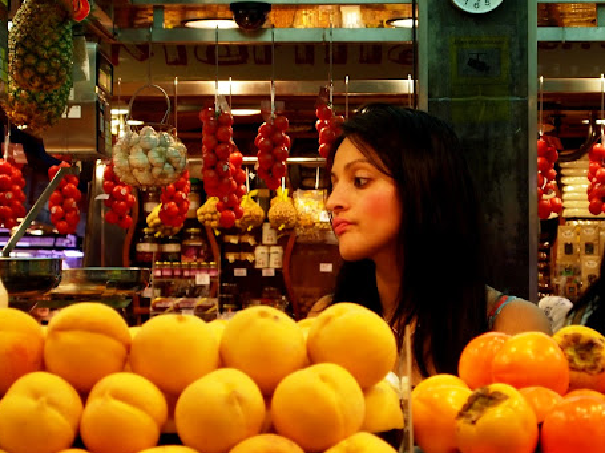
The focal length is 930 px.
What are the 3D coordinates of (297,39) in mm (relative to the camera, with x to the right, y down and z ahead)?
(-36, -1288, 6406)

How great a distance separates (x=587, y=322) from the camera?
3.40 meters

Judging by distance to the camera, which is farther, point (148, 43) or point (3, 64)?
point (148, 43)

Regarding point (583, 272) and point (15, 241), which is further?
point (583, 272)

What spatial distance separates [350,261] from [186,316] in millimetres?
1303

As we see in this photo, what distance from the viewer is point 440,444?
4.20 ft

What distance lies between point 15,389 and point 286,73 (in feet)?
20.0

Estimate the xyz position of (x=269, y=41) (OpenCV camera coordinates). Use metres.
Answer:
(-0.23, -1.26, 6.36)

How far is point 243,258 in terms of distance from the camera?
8.67m

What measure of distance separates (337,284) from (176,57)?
15.8 feet

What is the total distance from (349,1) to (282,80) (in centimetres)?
106

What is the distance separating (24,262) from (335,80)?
4.42m

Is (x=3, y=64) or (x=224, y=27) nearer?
(x=3, y=64)

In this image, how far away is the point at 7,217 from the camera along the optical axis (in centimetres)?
718

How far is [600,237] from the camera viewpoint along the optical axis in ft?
29.9

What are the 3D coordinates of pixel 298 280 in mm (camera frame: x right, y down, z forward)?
(-37, 521, 8898)

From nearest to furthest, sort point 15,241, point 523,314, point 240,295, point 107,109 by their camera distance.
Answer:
point 523,314 < point 15,241 < point 107,109 < point 240,295

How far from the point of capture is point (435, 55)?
13.6ft

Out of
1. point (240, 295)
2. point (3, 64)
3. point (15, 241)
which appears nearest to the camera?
point (15, 241)

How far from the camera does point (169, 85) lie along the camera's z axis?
7.06 meters

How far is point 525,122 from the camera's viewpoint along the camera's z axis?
404 centimetres

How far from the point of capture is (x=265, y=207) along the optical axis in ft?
29.2

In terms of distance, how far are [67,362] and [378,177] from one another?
48.0 inches
